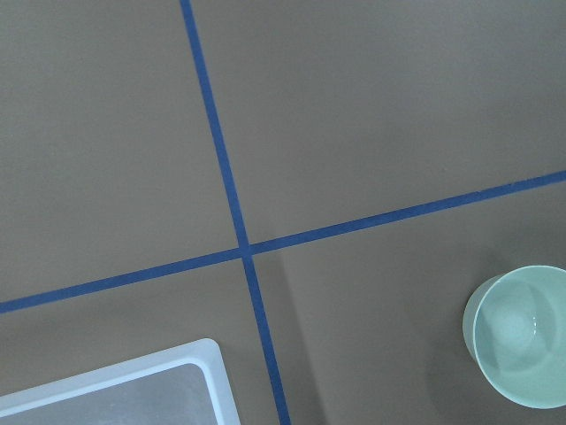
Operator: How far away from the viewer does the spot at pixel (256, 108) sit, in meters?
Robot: About 0.404 meters.
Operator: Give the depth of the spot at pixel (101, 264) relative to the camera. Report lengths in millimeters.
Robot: About 391 millimeters.
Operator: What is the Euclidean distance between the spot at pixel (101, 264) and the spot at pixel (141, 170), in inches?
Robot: About 3.8 inches.
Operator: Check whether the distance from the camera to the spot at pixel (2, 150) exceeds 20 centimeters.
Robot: Yes.
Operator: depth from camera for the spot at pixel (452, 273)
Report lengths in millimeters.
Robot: About 402 millimeters.
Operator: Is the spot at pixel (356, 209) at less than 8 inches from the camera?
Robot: No.
